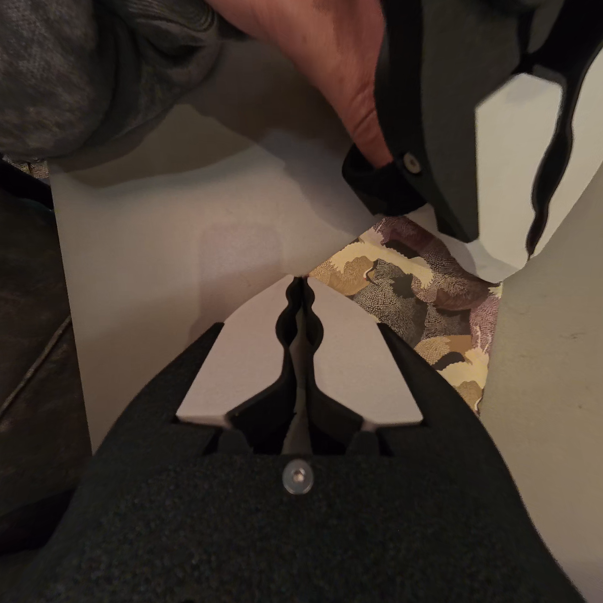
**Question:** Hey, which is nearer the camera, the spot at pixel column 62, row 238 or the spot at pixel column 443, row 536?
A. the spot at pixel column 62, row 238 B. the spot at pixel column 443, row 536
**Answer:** B. the spot at pixel column 443, row 536

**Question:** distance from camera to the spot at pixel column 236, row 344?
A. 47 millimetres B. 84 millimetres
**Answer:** B. 84 millimetres

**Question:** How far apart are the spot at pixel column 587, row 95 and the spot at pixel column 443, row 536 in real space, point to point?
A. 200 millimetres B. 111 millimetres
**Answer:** B. 111 millimetres

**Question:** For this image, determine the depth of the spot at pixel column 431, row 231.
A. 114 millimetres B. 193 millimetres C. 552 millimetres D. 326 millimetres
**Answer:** A. 114 millimetres

